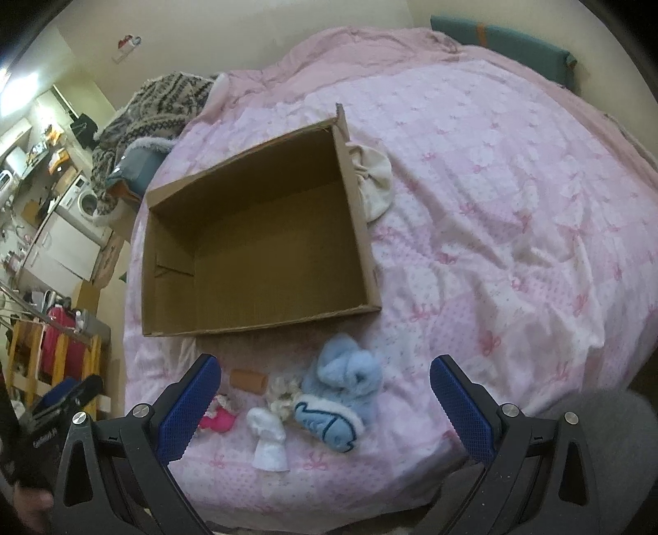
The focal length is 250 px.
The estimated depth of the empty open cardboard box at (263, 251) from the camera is 0.335m.
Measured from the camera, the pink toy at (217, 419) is 0.240m away.
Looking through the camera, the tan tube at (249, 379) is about 0.275m away.
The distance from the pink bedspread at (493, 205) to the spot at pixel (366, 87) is 0.616m.
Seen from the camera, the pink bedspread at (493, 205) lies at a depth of 0.276m.
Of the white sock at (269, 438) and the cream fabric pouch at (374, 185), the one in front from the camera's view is the white sock.
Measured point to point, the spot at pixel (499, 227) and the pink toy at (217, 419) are 0.412m apart.
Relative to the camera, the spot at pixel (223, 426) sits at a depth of 0.244m.
